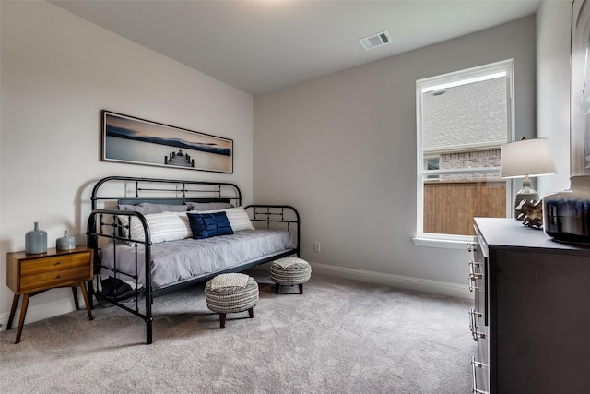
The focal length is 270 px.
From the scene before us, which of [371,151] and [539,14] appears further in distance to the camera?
[371,151]

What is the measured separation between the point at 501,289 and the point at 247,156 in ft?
12.7

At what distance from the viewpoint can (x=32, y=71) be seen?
7.33ft

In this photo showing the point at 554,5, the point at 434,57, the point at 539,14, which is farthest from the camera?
the point at 434,57

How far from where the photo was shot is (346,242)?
3465mm

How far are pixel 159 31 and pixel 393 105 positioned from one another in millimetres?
2602

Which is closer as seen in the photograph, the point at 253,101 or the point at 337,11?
the point at 337,11

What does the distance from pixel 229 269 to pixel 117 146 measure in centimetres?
171

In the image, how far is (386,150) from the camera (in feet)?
10.4

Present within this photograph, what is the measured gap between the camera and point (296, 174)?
3.89m

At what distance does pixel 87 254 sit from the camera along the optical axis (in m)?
2.22

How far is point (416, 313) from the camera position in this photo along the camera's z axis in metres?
2.39

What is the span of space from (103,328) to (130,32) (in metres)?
2.74

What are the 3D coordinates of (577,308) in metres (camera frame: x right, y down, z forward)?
(0.69, 0.27, 0.66)

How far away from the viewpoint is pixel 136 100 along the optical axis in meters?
2.93

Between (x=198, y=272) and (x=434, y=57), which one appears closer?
(x=198, y=272)

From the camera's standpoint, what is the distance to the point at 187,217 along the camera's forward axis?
293 cm

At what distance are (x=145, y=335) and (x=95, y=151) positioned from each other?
1790mm

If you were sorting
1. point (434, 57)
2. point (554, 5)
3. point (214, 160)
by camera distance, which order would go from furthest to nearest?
point (214, 160) → point (434, 57) → point (554, 5)

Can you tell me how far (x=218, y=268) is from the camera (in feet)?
8.26

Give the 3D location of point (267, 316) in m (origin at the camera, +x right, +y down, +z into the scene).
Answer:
(-0.23, 1.03, 2.31)

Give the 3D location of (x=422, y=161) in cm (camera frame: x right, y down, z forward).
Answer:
(144, -41, 305)

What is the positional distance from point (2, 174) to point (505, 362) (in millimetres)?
3183
